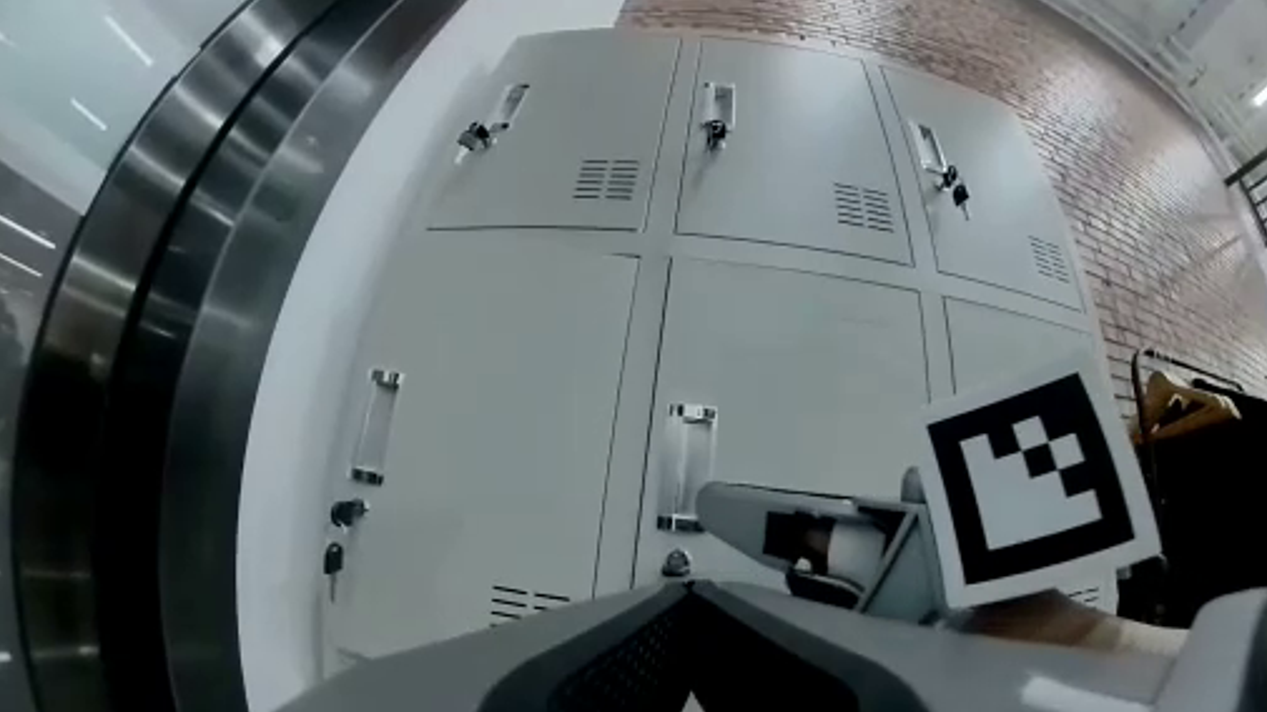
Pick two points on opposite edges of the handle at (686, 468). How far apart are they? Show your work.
True size ≈ 10.6 cm
Endpoints: (683, 529), (691, 403)
Size in the image = √((691 - 683)² + (529 - 403)²) = 126 px
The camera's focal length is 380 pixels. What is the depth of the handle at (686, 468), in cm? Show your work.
Distance = focal length × true size / size in the image = 380 × 10.6 / 126 = 32.0 cm
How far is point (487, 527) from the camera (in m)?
0.295
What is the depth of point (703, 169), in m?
0.384
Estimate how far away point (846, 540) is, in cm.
13.1
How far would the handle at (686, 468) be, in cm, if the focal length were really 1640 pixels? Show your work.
Distance = focal length × true size / size in the image = 1640 × 10.6 / 126 = 138.0 cm
